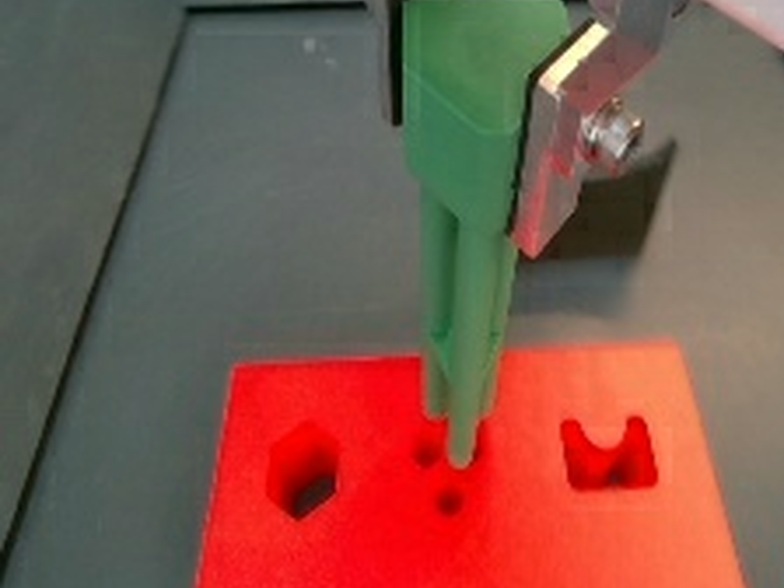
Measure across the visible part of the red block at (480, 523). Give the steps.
True size ≈ 22.6 cm
Edge pixels: (208, 523), (726, 523)
Size in pixels = 726 − 208 = 518 px
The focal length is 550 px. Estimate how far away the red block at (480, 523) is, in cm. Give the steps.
Depth = focal length × true size ÷ size in pixels = 550 × 22.6 ÷ 518 = 24.0 cm
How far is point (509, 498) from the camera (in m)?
0.24
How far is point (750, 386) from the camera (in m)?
0.32
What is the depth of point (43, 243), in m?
0.33
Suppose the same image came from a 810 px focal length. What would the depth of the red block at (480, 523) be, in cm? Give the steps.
Depth = focal length × true size ÷ size in pixels = 810 × 22.6 ÷ 518 = 35.3 cm
